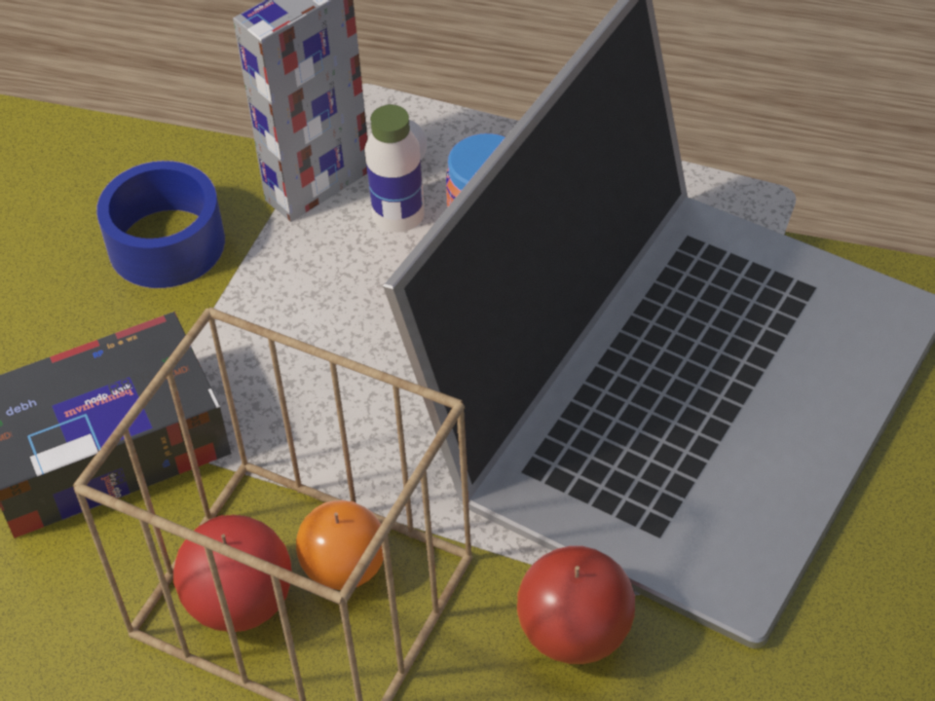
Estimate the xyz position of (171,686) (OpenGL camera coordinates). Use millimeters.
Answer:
(-197, -224, -1146)

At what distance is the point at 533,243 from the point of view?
1205mm

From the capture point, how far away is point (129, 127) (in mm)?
1484

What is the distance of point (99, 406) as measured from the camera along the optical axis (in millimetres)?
1219

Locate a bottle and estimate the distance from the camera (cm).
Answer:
(394, 170), 134.1 cm

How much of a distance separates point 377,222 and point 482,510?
297mm

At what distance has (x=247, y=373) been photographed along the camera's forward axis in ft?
4.30

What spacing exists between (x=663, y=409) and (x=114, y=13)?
1631mm

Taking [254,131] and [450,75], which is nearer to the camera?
[254,131]

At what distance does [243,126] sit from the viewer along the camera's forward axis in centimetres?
246.7

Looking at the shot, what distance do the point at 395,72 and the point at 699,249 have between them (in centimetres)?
125.0

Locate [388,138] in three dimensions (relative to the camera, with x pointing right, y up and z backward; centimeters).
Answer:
(-6.1, 16.3, -132.3)

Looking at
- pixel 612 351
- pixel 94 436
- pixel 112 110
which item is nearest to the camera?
pixel 94 436

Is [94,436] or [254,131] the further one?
[254,131]

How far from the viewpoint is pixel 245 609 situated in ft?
3.69

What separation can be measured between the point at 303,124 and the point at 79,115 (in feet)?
0.85

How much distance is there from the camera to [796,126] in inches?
95.74

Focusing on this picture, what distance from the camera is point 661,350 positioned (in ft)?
4.25

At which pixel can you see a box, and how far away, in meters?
[304,99], 1.326 meters
